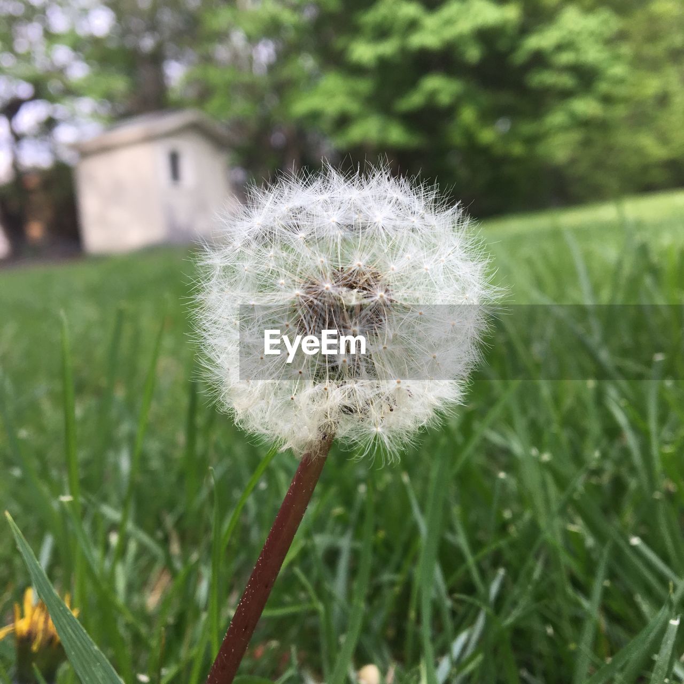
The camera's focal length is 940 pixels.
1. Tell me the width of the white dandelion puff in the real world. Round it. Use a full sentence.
The span of the white dandelion puff from edge to edge is 5 cm.
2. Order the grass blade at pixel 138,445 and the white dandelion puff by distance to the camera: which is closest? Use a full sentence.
Looking at the grass blade at pixel 138,445 and the white dandelion puff, what sits nearer the lens is the white dandelion puff.
